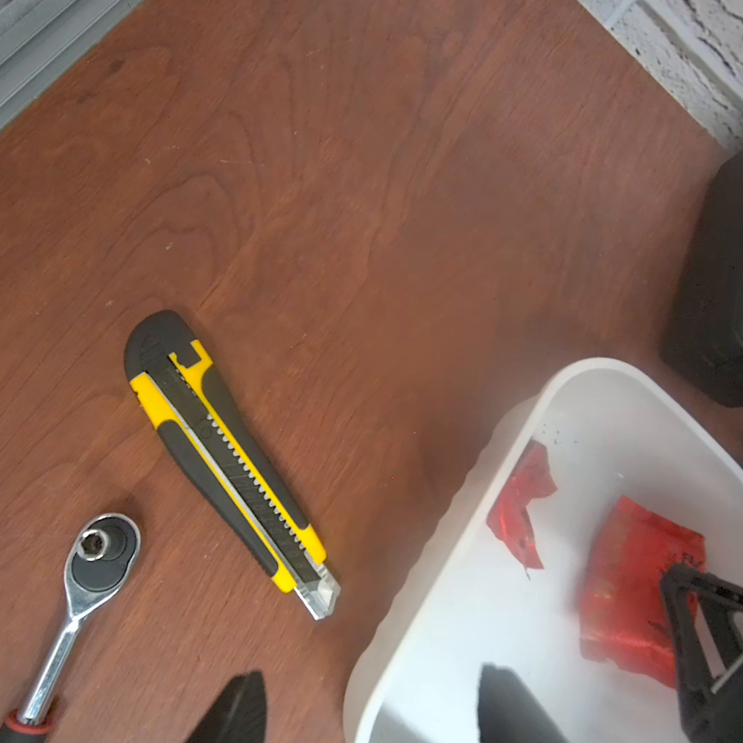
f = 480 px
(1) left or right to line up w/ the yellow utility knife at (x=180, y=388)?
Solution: Left.
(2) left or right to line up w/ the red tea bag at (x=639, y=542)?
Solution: Right.
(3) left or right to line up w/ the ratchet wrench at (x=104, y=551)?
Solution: Left.
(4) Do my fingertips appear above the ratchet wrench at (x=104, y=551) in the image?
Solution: No.
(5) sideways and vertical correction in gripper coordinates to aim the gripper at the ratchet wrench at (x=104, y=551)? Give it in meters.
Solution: 0.112 m to the left and 0.048 m down.
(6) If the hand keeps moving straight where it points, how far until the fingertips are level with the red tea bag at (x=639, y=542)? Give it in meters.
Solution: 0.157 m.
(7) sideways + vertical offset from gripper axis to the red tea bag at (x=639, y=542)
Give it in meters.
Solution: 0.155 m to the right and 0.103 m down.
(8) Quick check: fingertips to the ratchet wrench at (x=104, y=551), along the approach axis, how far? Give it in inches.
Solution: 3.5 in.
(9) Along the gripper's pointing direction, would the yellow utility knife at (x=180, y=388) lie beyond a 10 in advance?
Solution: No.
